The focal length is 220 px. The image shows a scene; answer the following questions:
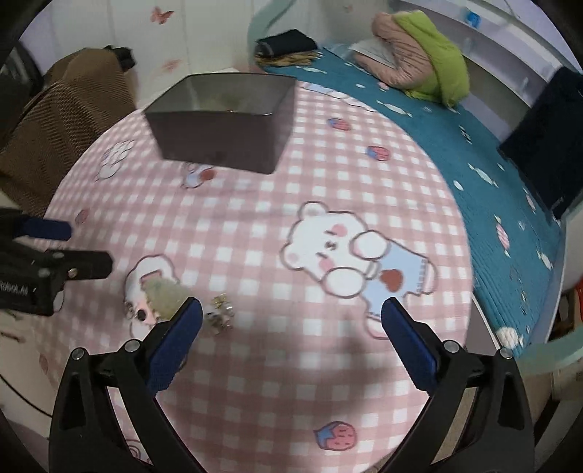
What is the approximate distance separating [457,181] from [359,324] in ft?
2.545

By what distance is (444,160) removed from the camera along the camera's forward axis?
679mm

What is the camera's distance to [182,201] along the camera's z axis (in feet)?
0.642

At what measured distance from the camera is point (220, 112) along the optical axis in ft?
0.516

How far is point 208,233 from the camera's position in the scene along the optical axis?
0.180m

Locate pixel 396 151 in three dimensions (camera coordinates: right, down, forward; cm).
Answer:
(13.0, -10.5, 24.3)

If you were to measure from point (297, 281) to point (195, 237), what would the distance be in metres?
0.093

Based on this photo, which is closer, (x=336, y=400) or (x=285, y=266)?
(x=336, y=400)

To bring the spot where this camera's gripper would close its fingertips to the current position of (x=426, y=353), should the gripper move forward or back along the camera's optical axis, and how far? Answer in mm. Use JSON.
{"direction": "back", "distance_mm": 66}

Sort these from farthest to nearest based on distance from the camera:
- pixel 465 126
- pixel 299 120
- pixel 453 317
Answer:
pixel 465 126 > pixel 299 120 > pixel 453 317

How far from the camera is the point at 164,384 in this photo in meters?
0.061

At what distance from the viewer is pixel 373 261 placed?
0.571 ft

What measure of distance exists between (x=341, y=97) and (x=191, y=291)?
1.103 ft

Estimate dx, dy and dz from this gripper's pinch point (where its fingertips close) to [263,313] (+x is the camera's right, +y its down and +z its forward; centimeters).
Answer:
(-2.0, 1.8, 2.3)

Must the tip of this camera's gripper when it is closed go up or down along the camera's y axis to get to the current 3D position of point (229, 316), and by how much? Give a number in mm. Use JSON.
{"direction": "down", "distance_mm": 21}

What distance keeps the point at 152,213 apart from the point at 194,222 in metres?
0.050

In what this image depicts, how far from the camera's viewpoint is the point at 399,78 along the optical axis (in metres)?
0.872

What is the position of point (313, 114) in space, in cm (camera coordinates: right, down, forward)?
(3.0, -16.6, 27.1)

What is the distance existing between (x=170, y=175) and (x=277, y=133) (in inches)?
4.85

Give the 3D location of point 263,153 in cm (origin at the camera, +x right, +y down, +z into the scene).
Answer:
(-2.5, -7.5, 19.0)

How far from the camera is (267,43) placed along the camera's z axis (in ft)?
2.858

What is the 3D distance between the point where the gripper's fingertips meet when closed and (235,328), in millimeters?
52

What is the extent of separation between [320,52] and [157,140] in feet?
5.116

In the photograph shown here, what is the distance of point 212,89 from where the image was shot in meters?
0.223

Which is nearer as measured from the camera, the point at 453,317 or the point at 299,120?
the point at 453,317

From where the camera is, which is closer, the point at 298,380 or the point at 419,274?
the point at 298,380

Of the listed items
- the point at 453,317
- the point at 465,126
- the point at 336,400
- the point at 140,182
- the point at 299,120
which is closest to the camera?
the point at 336,400
